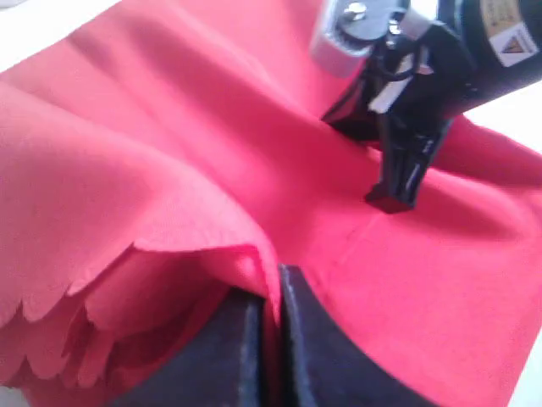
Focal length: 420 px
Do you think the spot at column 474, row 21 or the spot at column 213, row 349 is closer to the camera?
The spot at column 213, row 349 is in front.
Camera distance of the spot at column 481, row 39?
That's 18.4 cm.
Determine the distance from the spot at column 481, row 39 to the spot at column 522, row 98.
26.6 cm or so.
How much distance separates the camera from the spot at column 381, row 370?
Estimated at 7.0 cm.
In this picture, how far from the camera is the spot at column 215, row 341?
It's about 7.7 cm away.
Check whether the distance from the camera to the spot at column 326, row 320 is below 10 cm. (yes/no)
yes
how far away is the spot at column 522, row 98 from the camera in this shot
I'd estimate 40.4 cm.
